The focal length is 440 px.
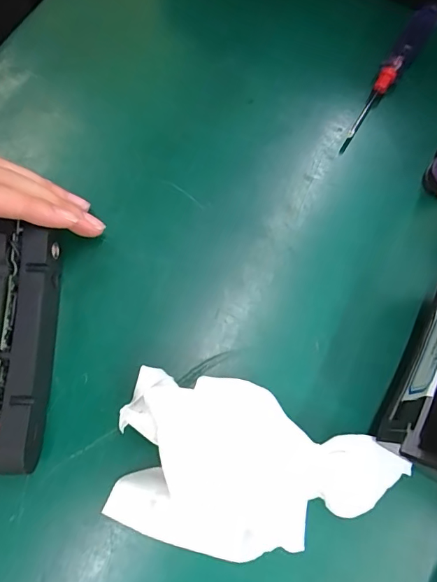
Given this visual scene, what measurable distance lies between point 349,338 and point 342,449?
60 millimetres

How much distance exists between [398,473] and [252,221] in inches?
6.01

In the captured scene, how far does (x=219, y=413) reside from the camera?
0.676ft

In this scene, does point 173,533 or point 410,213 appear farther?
point 410,213

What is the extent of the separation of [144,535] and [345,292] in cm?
16.5

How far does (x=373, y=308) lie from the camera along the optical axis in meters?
0.254

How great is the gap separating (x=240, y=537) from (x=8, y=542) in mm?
107

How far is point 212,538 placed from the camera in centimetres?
20.7

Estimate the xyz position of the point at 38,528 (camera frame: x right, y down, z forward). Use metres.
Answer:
(-0.084, 0.111, 0.205)

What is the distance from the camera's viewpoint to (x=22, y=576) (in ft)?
0.655

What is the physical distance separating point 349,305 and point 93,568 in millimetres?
186

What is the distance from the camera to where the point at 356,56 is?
15.17 inches

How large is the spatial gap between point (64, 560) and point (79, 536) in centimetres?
1.1

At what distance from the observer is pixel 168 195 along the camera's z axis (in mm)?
262

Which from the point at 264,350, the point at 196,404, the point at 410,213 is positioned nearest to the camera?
the point at 196,404

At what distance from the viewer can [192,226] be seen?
25.6 centimetres

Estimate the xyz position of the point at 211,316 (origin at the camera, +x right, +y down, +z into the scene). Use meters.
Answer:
(-0.004, 0.014, 0.240)

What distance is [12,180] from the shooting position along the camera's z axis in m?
0.217

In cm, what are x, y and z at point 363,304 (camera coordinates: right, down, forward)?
(8.4, 0.8, 25.5)

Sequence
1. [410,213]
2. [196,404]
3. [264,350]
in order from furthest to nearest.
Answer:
[410,213]
[264,350]
[196,404]

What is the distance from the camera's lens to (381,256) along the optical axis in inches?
10.55

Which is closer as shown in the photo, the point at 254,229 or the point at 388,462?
the point at 388,462

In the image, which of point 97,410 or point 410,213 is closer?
point 97,410
